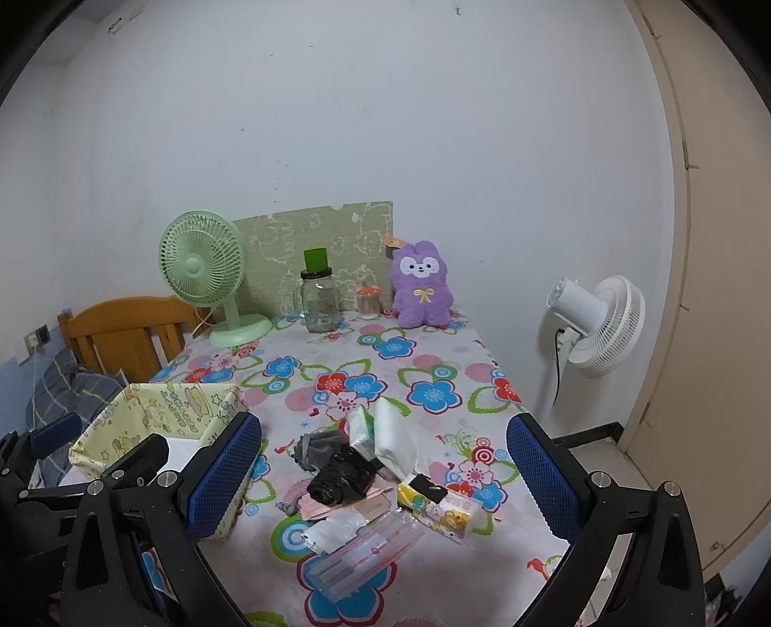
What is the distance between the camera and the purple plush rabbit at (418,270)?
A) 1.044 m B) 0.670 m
B) 0.670 m
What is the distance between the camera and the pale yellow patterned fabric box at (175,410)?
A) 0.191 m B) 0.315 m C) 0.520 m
B) 0.315 m
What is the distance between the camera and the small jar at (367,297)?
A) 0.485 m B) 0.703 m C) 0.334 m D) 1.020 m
B) 0.703 m
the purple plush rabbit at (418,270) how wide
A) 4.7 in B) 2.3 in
A) 4.7 in
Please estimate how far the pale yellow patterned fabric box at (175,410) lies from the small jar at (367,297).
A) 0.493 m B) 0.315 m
A) 0.493 m
